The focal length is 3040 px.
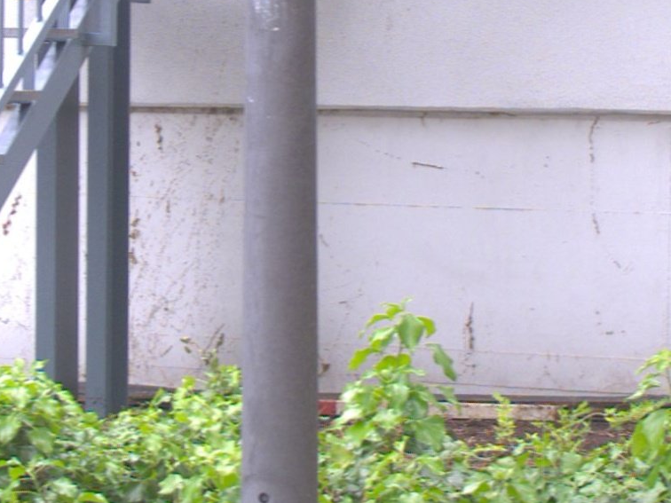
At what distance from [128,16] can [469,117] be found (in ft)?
5.74

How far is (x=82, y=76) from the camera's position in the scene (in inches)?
371

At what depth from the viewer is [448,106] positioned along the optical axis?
1081 cm

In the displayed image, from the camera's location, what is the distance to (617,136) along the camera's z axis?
1059 centimetres

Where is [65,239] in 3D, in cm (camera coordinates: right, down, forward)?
(-93, -4, 1048)

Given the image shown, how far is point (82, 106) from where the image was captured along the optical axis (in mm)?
10408

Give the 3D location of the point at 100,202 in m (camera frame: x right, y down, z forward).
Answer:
(-0.87, -0.18, 11.21)

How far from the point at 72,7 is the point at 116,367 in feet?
5.62

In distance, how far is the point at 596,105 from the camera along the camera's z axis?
10544 millimetres

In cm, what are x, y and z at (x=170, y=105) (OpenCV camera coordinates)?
(-60, -53, 1111)

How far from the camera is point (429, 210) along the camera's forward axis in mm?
10881

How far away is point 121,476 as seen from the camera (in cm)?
726

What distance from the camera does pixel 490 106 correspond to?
35.3 ft

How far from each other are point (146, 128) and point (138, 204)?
10.5 inches

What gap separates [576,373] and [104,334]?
1.76 meters

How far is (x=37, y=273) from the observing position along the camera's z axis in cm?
1146
